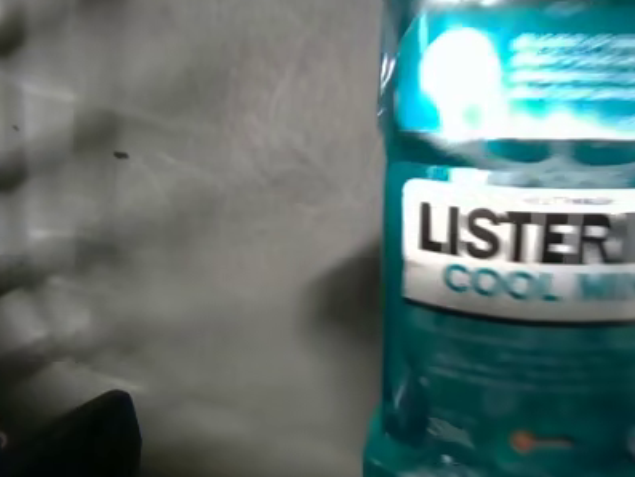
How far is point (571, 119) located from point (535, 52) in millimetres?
12

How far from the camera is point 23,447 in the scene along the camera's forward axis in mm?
79

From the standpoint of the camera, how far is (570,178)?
7.9cm

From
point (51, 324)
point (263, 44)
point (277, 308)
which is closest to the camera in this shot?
point (263, 44)

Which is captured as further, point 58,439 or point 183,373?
point 183,373

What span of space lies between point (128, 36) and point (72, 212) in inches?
2.03

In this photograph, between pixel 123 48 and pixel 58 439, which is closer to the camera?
pixel 58 439

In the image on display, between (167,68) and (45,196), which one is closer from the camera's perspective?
(167,68)

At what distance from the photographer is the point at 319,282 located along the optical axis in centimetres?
14.0

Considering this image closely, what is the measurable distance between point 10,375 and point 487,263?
159 mm

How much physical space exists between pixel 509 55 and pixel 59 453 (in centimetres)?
9.1

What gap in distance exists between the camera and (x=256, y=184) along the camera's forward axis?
0.136 metres

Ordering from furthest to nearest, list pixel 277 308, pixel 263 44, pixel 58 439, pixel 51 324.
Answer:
pixel 51 324
pixel 277 308
pixel 263 44
pixel 58 439

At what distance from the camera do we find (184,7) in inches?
5.05

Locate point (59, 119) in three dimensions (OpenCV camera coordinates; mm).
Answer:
(-67, -32, 147)

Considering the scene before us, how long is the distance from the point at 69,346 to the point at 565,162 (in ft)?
0.501

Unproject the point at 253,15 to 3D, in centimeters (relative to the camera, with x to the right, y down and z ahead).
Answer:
(-1.4, -5.2, 12.4)

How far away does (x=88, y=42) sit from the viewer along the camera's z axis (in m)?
0.138

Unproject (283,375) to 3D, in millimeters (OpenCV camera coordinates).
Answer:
(-9, 39, 151)

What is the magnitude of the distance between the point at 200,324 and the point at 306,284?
0.035 meters

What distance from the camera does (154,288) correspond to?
155 mm

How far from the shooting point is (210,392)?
16.0 cm

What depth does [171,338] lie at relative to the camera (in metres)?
0.158
